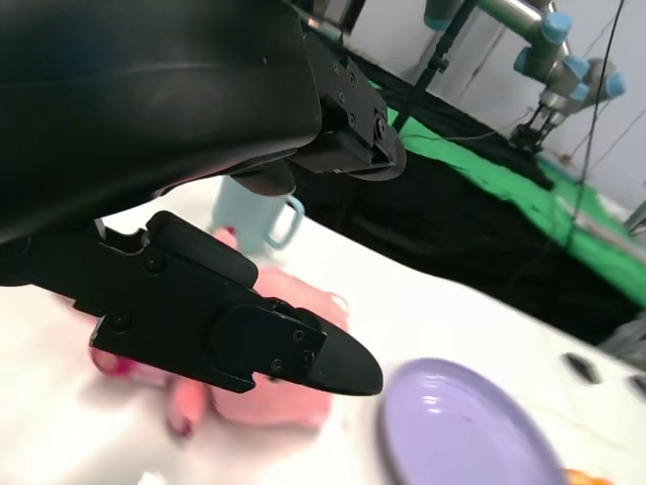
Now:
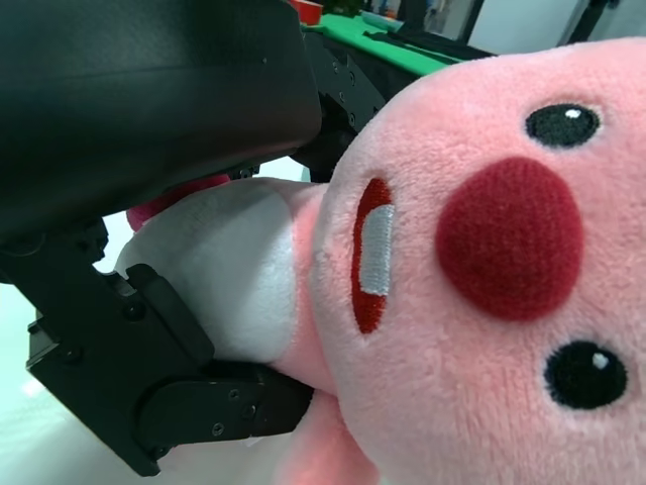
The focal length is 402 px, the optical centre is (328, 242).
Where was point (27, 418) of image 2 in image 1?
[61, 365]
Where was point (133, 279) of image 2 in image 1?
on the gripper
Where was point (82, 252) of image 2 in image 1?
on the gripper
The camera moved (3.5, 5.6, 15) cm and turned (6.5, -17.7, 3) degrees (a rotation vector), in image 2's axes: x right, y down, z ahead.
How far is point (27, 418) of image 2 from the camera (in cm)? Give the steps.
Same point in image 1: (61, 365)
Lens distortion: small
With the camera's turn undone = (61, 365) rotated by (-6.5, 17.7, -3) degrees = (214, 406)
Shift in x = 214 - 27 = 187 px
Pixels from centre = 214 - 328 = -114 px
Depth = (focal length * move right - pixels from centre * move ahead) / shift = (402 * 3.5 - (-114) * 15) / 187 = (1407 - (-1710)) / 187 = 3117 / 187 = 16.7 cm
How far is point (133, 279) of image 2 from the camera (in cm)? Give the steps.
Same point in image 1: it moves with the camera, so can't triangulate
Estimated depth ≈ 8.3 cm
